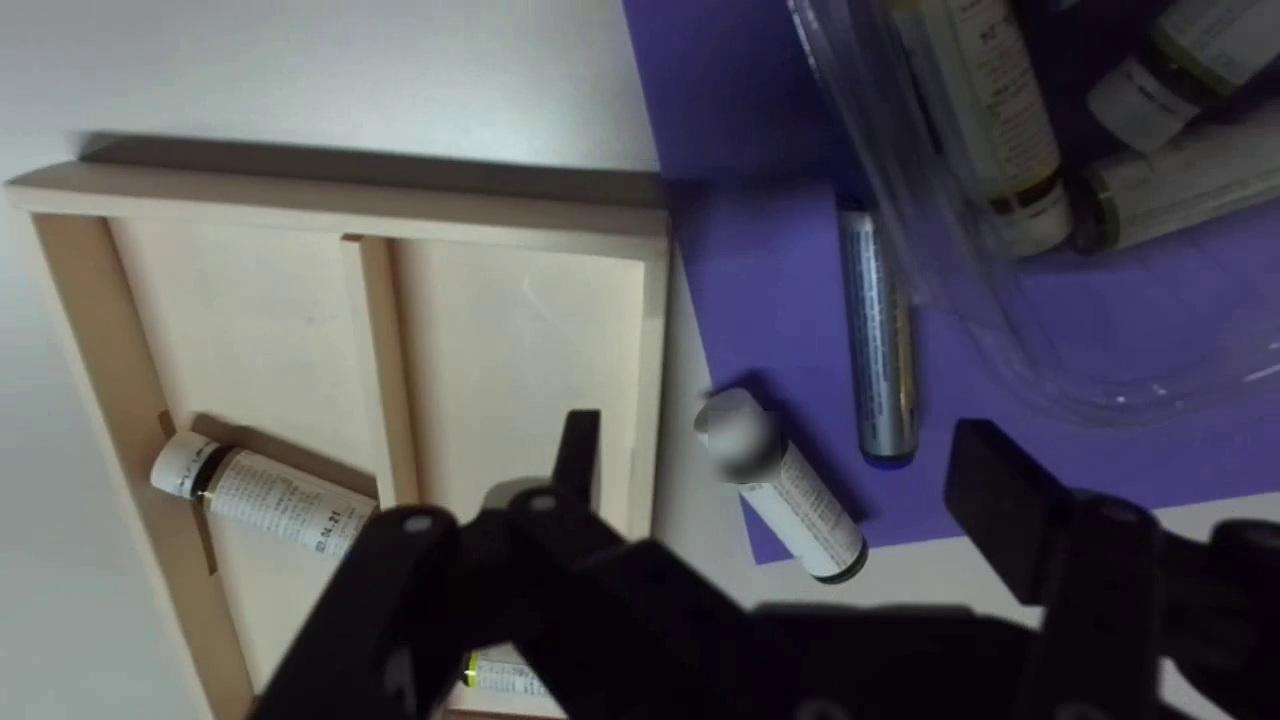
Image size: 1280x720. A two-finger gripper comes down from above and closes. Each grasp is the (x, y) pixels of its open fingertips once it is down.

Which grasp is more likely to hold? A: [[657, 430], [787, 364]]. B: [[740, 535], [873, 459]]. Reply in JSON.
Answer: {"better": "B", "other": "blocked"}

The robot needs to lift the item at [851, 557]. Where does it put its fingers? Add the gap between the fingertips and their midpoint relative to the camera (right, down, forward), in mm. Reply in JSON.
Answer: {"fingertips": [[730, 501], [842, 445]], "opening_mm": 45, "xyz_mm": [49, 38, 254]}

